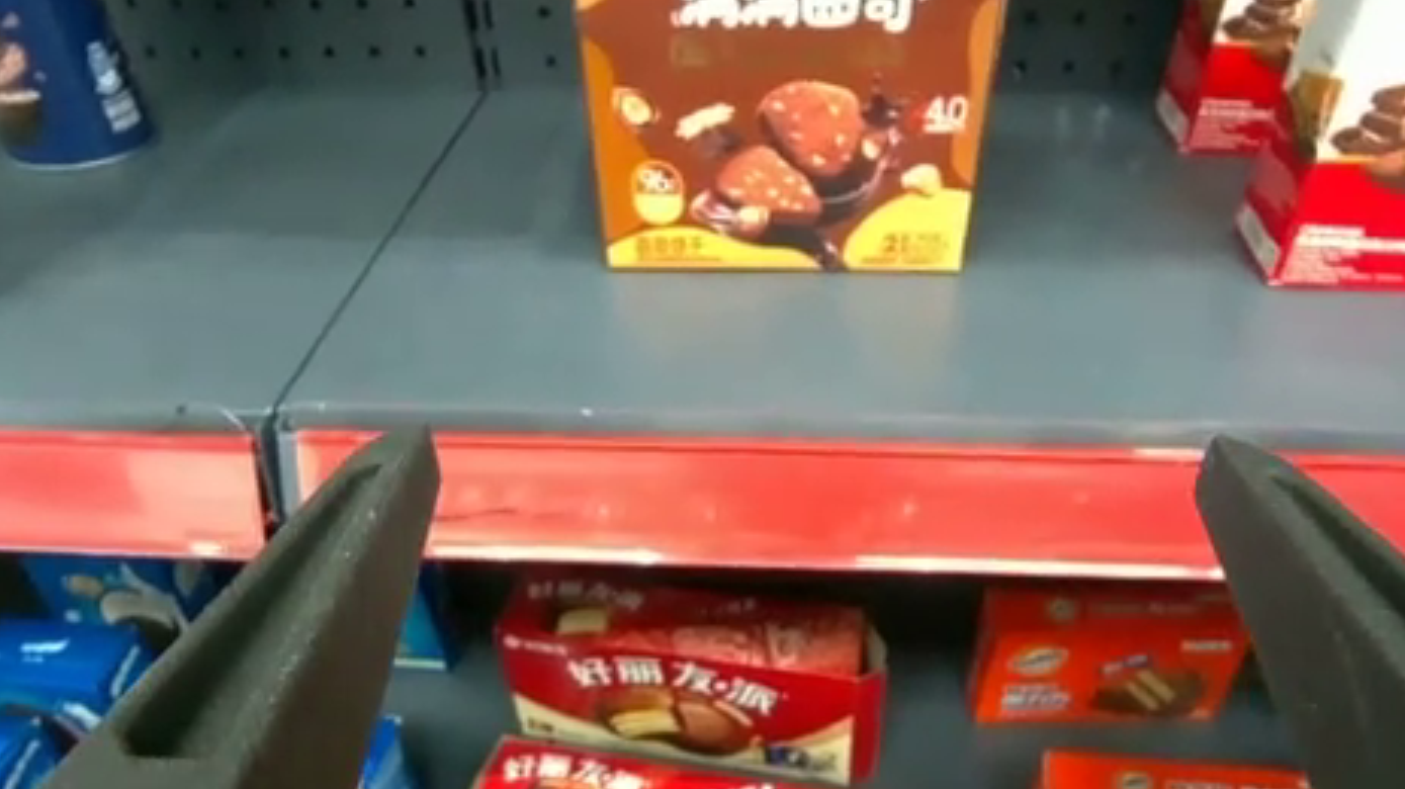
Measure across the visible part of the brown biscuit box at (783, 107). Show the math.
Physical size ~ 13.2 cm
Edge pixels: (590, 107), (984, 107)
Apparent size = 984 - 590 = 394 px
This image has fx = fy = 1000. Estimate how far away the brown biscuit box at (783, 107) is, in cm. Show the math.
Distance from the camera = focal length * physical size / apparent size = 1000 * 13.2 / 394 = 33.5 cm
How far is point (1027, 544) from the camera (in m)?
0.318
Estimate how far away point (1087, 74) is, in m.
0.517
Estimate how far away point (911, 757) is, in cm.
68.3
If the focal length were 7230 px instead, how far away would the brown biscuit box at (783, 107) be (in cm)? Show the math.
Distance from the camera = focal length * physical size / apparent size = 7230 * 13.2 / 394 = 242.2 cm
